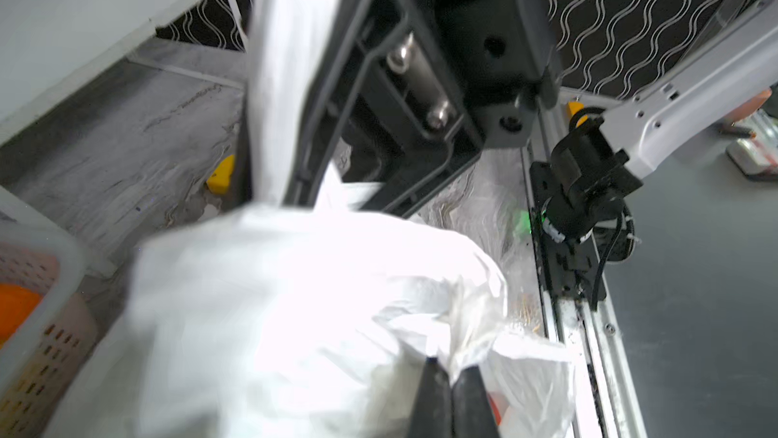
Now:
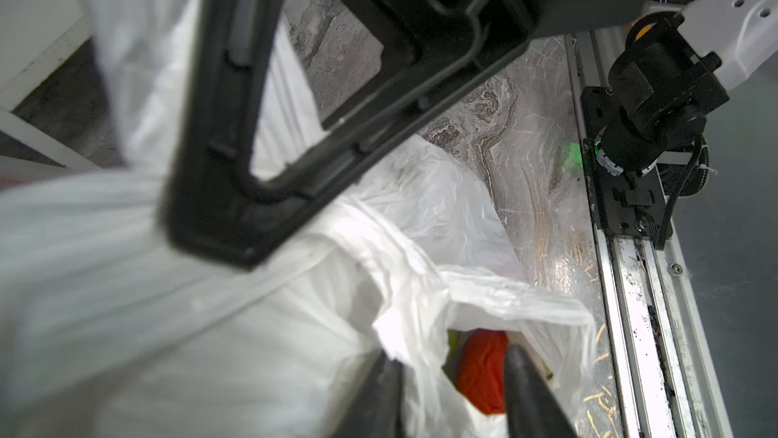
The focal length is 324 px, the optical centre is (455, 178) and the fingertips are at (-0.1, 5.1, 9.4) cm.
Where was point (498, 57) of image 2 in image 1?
[462, 164]
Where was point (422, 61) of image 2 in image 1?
[408, 166]
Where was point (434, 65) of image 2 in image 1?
[420, 171]
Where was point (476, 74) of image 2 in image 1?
[448, 176]
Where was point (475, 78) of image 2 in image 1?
[448, 179]
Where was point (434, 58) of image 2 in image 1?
[418, 165]
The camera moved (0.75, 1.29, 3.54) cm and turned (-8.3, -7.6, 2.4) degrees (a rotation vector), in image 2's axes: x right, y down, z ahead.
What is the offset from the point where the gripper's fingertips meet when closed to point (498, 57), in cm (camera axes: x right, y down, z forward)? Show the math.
In image 1: (462, 164)
Lens distortion: small, but non-square pixels can throw off triangulation
Depth ~ 7.8 cm
Right of the camera ~ 1.0 cm
Down from the camera ~ -2.7 cm
Offset = (right, down, depth) - fingertips = (1.0, -2.7, 7.8) - (-0.1, 5.1, 9.4) = (1.1, -7.8, -1.6) cm
If I closed now, would that point be between the fingertips? no
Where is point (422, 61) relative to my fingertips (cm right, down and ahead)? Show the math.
In image 1: (408, 166)
Lens distortion: small, but non-square pixels can throw off triangulation
Depth ~ 8.0 cm
Right of the camera ~ -0.8 cm
Down from the camera ~ -2.7 cm
Offset = (right, down, depth) - fingertips = (-0.8, -2.7, 8.0) - (-0.1, 5.1, 9.4) = (-0.7, -7.8, -1.4) cm
If I closed now, would that point be between the fingertips? no
